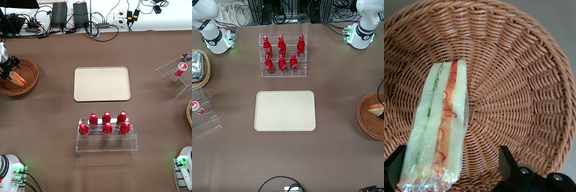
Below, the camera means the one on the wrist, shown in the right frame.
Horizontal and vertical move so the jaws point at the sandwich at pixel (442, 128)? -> 1.1 cm left, then 2.7 cm up
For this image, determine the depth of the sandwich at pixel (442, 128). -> about 14.6 cm
